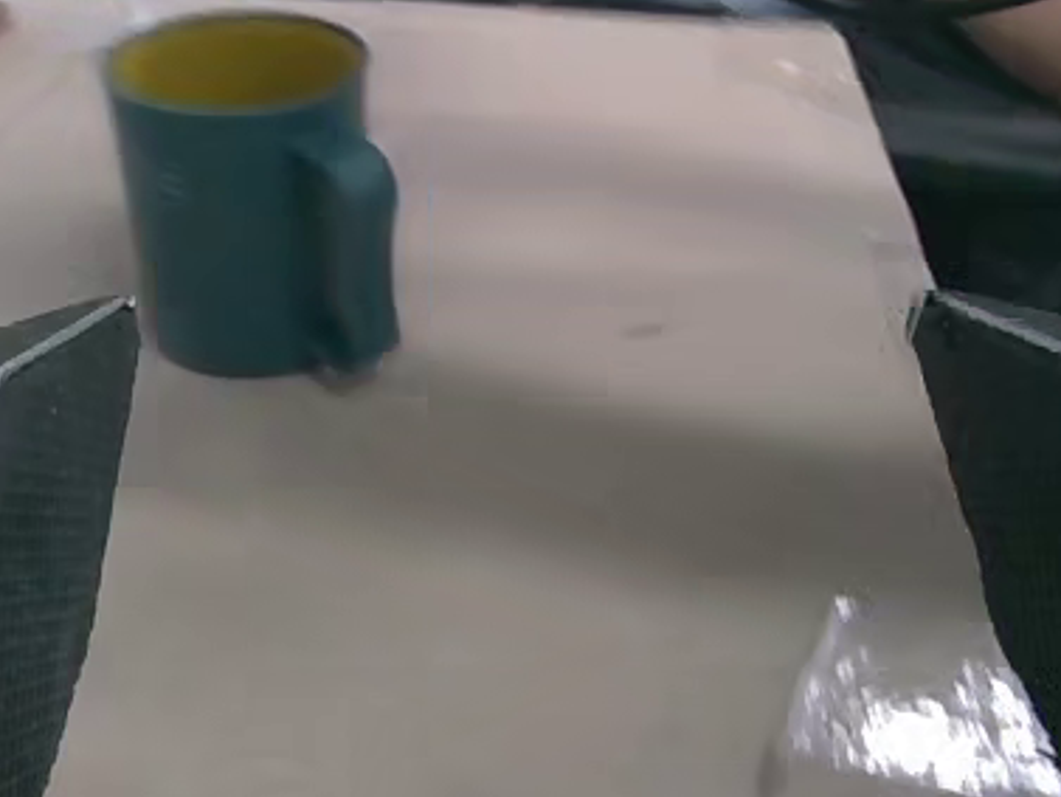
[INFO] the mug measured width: 7.6 centimeters
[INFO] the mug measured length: 11.3 centimeters
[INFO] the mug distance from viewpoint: 30.6 centimeters
